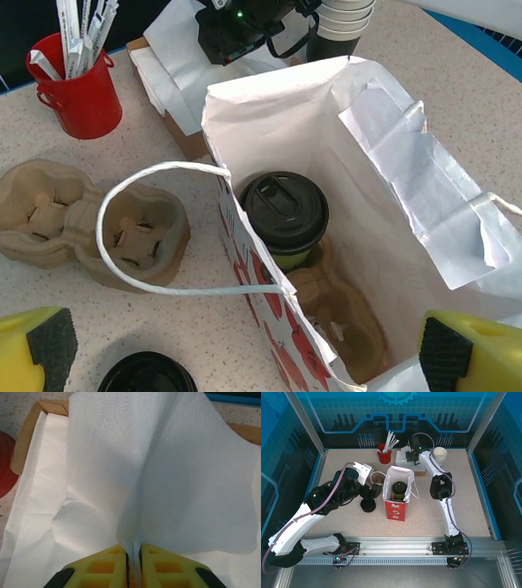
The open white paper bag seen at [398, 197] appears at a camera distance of 278 mm.
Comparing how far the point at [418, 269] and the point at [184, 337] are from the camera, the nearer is the point at [418, 269].
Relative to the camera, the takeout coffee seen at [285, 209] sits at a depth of 370 mm.
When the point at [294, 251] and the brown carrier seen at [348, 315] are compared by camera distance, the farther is the brown carrier seen at [348, 315].
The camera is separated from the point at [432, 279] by 293 mm.
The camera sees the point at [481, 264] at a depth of 235 mm.
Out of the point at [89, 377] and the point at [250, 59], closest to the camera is the point at [89, 377].
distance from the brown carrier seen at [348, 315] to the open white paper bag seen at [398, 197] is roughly 186 mm
